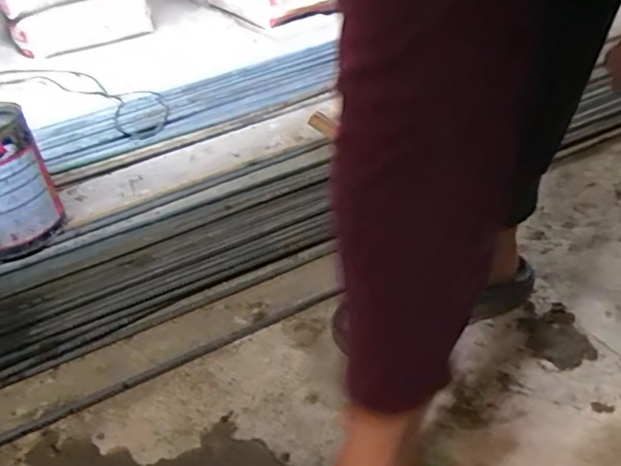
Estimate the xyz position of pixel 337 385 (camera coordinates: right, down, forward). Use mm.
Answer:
(31, 181, 628)

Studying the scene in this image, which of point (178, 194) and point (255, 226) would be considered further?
point (178, 194)

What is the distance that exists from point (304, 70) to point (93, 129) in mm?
505

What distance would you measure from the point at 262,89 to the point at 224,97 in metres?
0.090

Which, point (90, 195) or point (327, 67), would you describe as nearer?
point (90, 195)

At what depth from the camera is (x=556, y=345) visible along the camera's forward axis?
26.36 inches

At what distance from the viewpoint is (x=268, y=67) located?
129.8 centimetres

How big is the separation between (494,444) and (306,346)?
238 mm

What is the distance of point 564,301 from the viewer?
726mm

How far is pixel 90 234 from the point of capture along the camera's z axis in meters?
0.837

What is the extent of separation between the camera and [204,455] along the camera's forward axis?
56.8cm

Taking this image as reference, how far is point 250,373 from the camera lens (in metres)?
0.645

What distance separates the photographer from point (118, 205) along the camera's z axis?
2.993 ft

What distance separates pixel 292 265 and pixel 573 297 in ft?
1.265

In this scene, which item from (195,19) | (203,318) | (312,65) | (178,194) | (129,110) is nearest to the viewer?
(203,318)

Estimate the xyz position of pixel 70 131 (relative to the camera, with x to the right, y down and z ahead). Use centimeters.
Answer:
(-50.4, -21.4, 106.6)

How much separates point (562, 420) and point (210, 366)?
1.332 feet

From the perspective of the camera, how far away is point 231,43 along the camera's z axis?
5.744 ft

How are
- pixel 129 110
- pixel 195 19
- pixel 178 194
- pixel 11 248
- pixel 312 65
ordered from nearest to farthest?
pixel 11 248 → pixel 178 194 → pixel 129 110 → pixel 312 65 → pixel 195 19

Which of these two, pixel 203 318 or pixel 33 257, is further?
pixel 33 257

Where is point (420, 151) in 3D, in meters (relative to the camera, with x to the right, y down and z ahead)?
(0.060, -0.045, 0.294)

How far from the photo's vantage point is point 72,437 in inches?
22.89

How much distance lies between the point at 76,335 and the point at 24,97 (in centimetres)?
85.0
